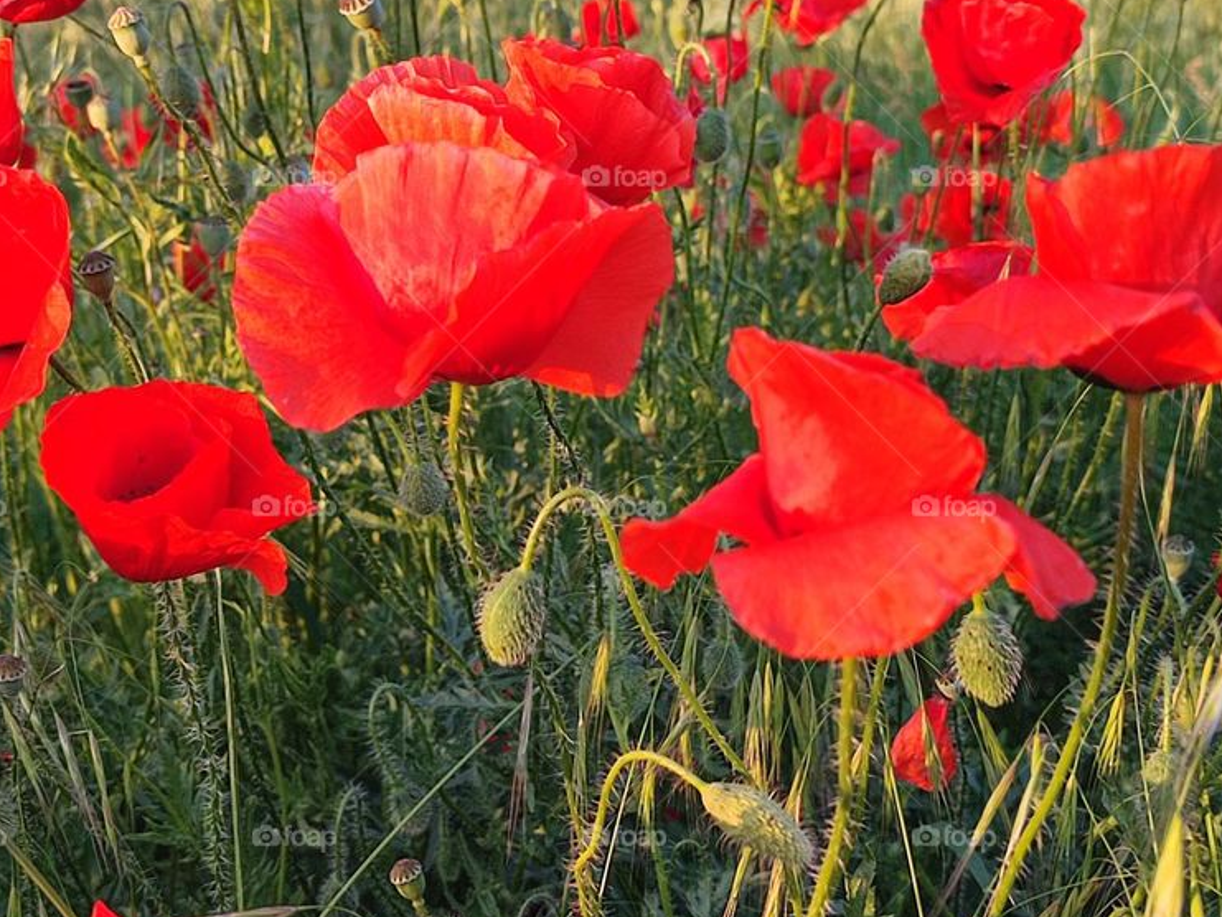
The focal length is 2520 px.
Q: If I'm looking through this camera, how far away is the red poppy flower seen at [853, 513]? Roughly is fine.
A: 0.39 metres or so.
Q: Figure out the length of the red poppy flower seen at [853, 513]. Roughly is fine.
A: Approximately 0.07 metres.
